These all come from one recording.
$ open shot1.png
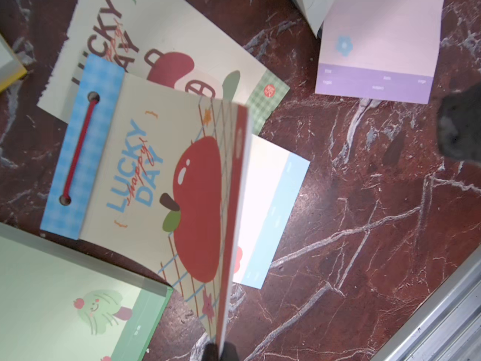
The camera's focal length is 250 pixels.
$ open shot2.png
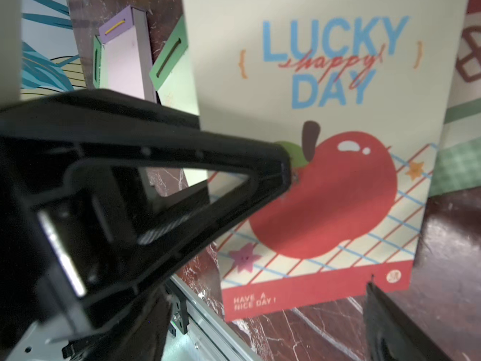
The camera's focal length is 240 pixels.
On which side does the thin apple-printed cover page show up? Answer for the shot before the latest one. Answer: left
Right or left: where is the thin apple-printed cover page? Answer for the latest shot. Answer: right
